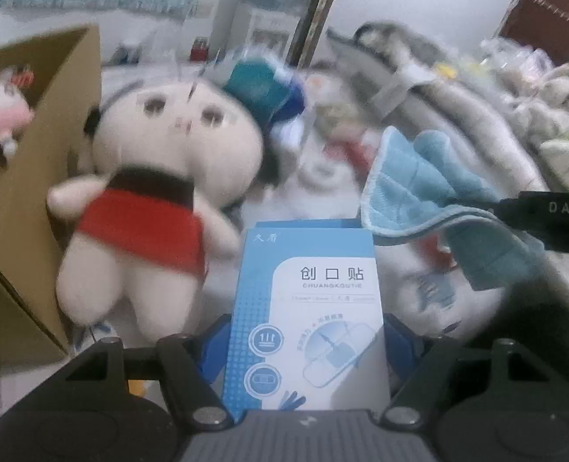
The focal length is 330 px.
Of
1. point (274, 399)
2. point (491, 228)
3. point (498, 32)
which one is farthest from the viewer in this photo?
point (498, 32)

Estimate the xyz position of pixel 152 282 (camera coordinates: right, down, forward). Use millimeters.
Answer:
(-78, 30, 181)

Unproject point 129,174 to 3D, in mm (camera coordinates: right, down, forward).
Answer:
(-99, -36, 190)

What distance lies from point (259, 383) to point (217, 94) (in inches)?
8.75

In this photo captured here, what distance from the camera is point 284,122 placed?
0.306m

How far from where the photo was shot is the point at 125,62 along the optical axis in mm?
1348

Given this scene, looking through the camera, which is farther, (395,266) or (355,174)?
(355,174)

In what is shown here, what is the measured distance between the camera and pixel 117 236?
0.577 feet

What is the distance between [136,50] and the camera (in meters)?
1.325

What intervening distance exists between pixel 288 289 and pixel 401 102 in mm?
463

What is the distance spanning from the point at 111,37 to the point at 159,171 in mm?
1644

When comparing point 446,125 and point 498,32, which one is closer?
point 446,125

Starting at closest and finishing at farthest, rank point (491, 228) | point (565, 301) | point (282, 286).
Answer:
point (282, 286) → point (491, 228) → point (565, 301)

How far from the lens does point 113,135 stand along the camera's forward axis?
0.199m

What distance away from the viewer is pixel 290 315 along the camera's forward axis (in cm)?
12.3

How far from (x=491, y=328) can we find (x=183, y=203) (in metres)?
0.363

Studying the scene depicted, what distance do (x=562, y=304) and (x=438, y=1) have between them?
7.268 feet

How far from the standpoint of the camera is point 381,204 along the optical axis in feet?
0.647

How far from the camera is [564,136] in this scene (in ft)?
1.264

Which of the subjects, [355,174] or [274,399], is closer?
[274,399]

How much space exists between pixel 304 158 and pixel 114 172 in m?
0.244

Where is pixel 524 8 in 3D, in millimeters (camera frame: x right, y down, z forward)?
(1948, -1903, 1684)

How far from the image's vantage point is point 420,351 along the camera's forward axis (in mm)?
91
